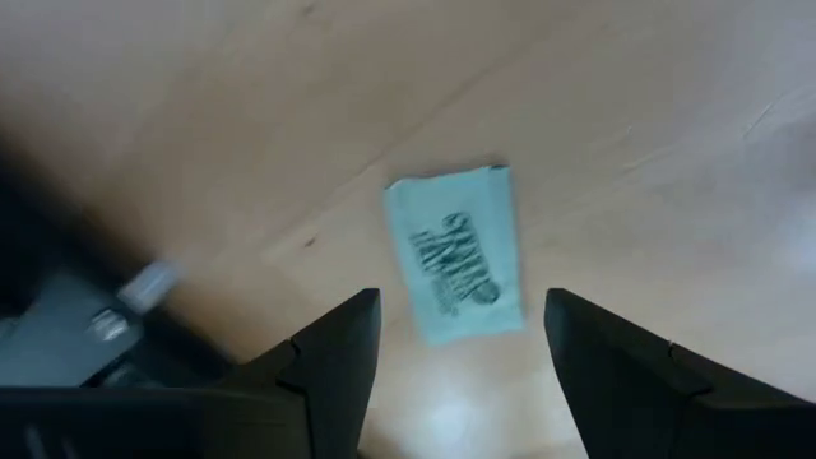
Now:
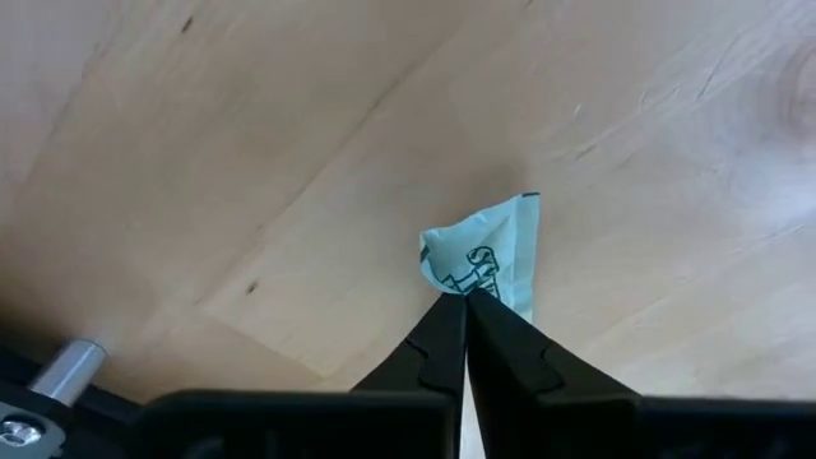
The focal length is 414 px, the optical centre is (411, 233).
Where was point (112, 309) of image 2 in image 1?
[191, 239]
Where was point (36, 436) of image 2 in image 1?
[119, 331]
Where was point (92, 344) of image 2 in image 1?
[170, 266]
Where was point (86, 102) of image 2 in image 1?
[210, 64]
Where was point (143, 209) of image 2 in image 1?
[235, 159]
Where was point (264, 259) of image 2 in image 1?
[325, 219]
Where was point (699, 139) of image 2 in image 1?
[738, 177]
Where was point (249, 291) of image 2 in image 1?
[306, 245]
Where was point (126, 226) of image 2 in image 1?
[218, 171]
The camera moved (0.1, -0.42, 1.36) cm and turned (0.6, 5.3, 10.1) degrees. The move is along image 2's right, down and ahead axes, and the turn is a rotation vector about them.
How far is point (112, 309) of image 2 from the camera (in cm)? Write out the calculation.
In image 1: (191, 239)
Lens distortion: small
Corrected for the turn = (191, 239) rotated by (-0.6, -5.3, -10.1) degrees = (144, 288)
Shift in x = 144 − 112 = 32 px
Pixels from centre = 144 − 411 = -267 px
Depth = (focal length × move right − pixels from centre × move ahead) / shift = (414 × 0.1 − (-267) × 1.36) / 32 = (41.4 − (-363.12)) / 32 = 404.52 / 32 = 12.6 cm
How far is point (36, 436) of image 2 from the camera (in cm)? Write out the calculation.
In image 1: (119, 331)
Lens distortion: small
Corrected for the turn = (119, 331) rotated by (-0.6, -5.3, -10.1) degrees = (81, 400)
Shift in x = 81 − 36 = 45 px
Pixels from centre = 81 − 411 = -330 px
Depth = (focal length × move right − pixels from centre × move ahead) / shift = (414 × 0.1 − (-330) × 1.36) / 45 = (41.4 − (-448.8)) / 45 = 490.2 / 45 = 10.9 cm
